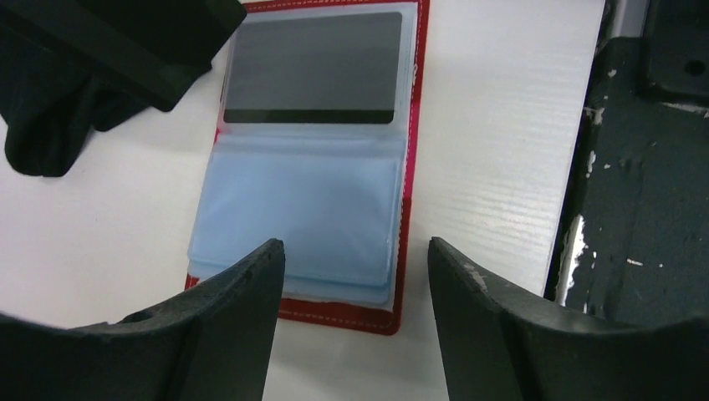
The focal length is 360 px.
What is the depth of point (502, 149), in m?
0.153
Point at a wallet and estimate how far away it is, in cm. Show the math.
Location: (308, 179)
Endpoints: (213, 150), (413, 167)
Apparent size = sqrt((413 - 213)^2 + (167 - 150)^2) = 201 px
Actual size ≈ 9.7 cm
Distance = focal length * actual size / apparent size = 360 * 9.7 / 201 = 17.4 cm
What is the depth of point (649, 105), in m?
0.141
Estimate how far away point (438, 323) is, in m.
0.128
